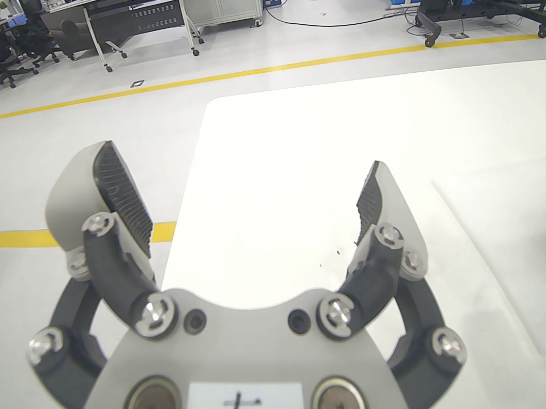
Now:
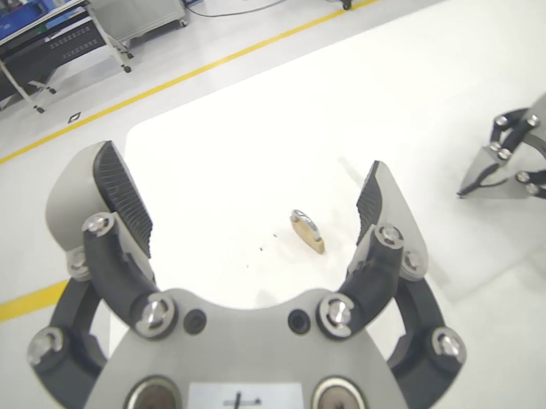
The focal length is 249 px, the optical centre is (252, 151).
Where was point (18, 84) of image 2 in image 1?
[96, 41]
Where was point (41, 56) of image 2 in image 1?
[121, 21]
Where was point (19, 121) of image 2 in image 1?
[88, 73]
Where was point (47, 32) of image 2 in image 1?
[132, 2]
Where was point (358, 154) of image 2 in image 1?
[459, 185]
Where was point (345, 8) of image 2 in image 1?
[427, 44]
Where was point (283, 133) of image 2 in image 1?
[375, 143]
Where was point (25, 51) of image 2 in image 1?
[111, 13]
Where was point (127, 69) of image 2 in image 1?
[196, 53]
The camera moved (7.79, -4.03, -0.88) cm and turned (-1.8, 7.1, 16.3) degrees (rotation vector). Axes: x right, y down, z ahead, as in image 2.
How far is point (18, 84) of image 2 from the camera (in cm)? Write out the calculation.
Same point in image 1: (96, 41)
Lens distortion: too large to triangulate
Depth by eye ≈ 242.1 cm
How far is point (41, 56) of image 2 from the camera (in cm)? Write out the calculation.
Same point in image 1: (121, 21)
Lens distortion: too large to triangulate
Depth by eye ≈ 236.9 cm
